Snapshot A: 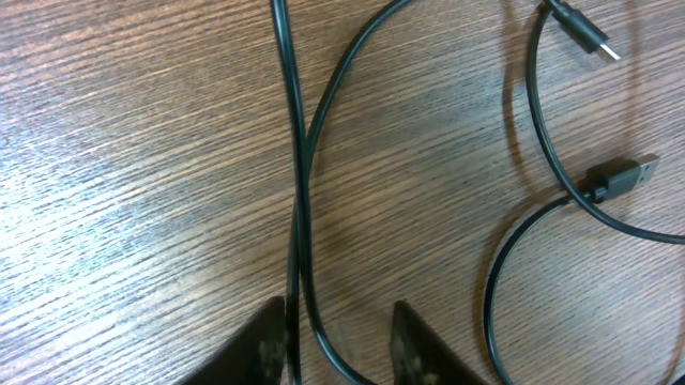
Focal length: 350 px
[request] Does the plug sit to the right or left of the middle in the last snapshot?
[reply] right
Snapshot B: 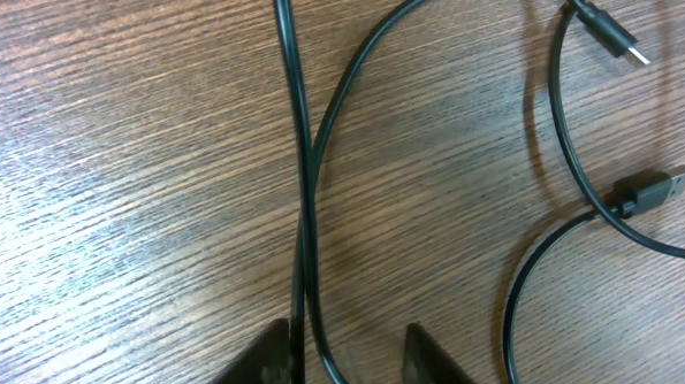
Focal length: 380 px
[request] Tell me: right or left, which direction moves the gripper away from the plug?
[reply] left
